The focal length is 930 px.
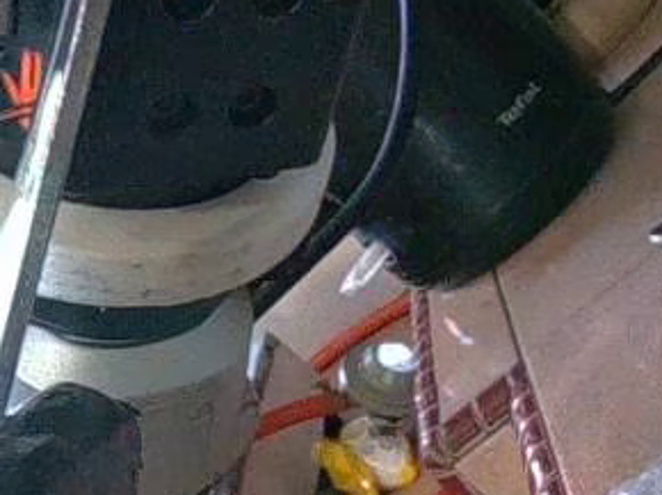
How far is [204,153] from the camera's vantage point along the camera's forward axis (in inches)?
4.50

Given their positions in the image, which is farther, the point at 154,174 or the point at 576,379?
the point at 576,379

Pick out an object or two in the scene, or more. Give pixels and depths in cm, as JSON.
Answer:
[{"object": "handle", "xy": [62, 115], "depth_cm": 10.0}]

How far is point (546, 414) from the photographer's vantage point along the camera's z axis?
0.331 m

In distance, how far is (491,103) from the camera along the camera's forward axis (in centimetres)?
45.7

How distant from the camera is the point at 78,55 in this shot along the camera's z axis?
0.314ft

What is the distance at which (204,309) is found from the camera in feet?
0.495

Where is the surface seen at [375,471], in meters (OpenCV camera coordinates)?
(0.033, 0.170, 0.687)

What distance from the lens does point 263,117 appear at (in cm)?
11.4

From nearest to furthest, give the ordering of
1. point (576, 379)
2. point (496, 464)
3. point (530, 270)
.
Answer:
1. point (576, 379)
2. point (496, 464)
3. point (530, 270)

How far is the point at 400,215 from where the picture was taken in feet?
1.598

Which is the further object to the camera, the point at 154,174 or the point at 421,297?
the point at 421,297

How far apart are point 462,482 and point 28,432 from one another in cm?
32.8

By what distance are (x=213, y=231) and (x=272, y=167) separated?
1.1 cm

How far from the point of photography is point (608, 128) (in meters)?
0.480

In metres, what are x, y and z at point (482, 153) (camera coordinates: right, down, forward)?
(0.074, -0.045, 0.460)

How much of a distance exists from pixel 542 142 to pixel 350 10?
1.208ft

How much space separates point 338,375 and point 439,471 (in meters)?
0.388
